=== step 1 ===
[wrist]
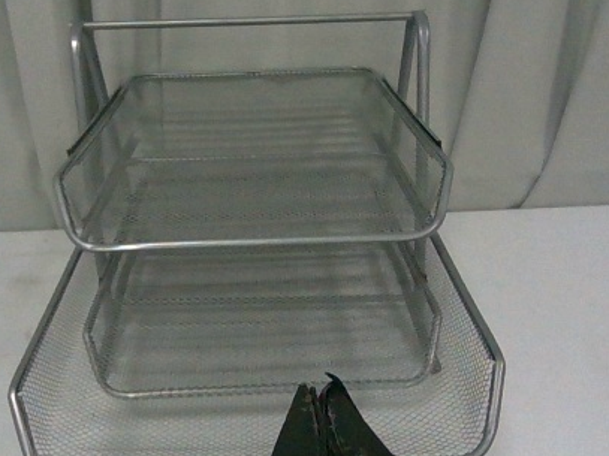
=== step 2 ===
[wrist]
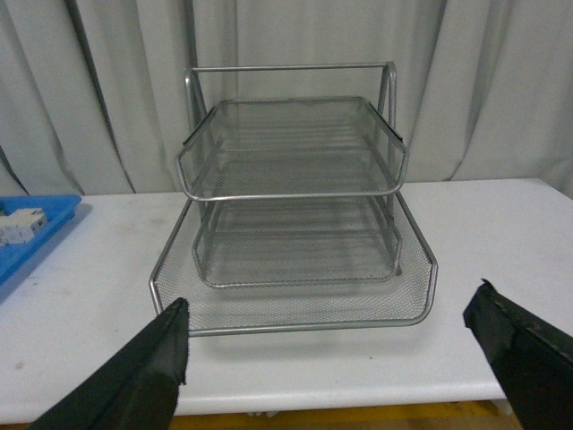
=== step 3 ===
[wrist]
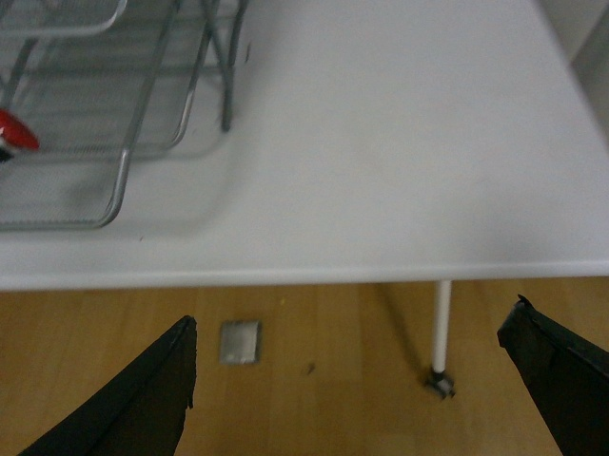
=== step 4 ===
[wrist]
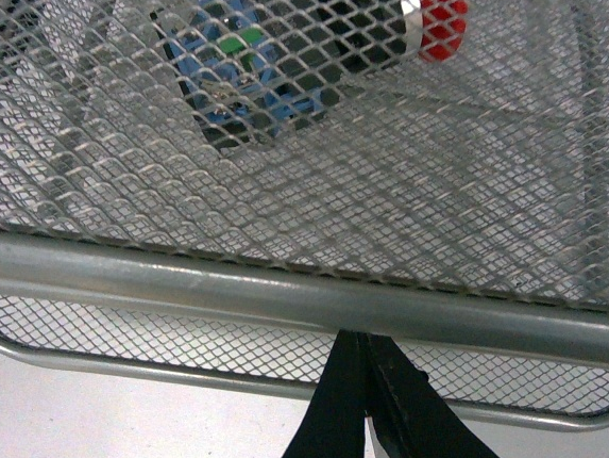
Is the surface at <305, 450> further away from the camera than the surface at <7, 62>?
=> Nope
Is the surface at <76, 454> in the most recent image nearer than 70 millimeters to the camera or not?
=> Nope
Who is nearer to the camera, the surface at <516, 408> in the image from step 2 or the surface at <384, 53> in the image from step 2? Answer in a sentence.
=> Looking at the surface at <516, 408> in the image from step 2 and the surface at <384, 53> in the image from step 2, the camera sits closer to the surface at <516, 408> in the image from step 2.
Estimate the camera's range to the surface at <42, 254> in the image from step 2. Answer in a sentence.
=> The camera sees the surface at <42, 254> in the image from step 2 at a depth of 571 millimeters.
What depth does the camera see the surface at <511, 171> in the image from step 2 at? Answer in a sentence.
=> Along the camera's viewing axis, the surface at <511, 171> in the image from step 2 is 733 millimeters out.
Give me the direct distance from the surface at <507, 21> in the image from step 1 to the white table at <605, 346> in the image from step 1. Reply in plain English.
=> Straight-line distance, the surface at <507, 21> in the image from step 1 to the white table at <605, 346> in the image from step 1: 339 millimeters.
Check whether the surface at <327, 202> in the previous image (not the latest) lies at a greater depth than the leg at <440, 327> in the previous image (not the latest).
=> Nope
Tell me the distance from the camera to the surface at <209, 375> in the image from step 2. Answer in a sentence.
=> The distance between the lens and the surface at <209, 375> in the image from step 2 is 375 millimeters.
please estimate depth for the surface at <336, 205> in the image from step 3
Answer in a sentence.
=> The depth of the surface at <336, 205> in the image from step 3 is 364 millimeters.
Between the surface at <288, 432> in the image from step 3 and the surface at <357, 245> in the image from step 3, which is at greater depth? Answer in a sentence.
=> Comparing how far the surface at <288, 432> in the image from step 3 and the surface at <357, 245> in the image from step 3 are from the camera, the farther is the surface at <288, 432> in the image from step 3.
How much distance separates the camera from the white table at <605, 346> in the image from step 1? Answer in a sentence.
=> Seen from the camera, the white table at <605, 346> in the image from step 1 lies at a depth of 540 millimeters.
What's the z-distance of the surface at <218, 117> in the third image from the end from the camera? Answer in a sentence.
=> Along the camera's viewing axis, the surface at <218, 117> in the third image from the end is 643 millimeters out.
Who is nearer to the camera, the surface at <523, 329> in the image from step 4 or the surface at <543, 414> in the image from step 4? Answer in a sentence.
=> Between the surface at <523, 329> in the image from step 4 and the surface at <543, 414> in the image from step 4, the one that comes first in depth is the surface at <523, 329> in the image from step 4.
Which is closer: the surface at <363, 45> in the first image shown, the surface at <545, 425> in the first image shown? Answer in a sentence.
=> In the depth comparison of the surface at <363, 45> in the first image shown and the surface at <545, 425> in the first image shown, the closer one is the surface at <545, 425> in the first image shown.
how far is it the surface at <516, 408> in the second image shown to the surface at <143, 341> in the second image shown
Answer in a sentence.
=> Going straight from the surface at <516, 408> in the second image shown to the surface at <143, 341> in the second image shown covers 88 millimeters.
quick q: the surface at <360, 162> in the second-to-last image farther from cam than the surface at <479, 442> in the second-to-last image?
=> Nope
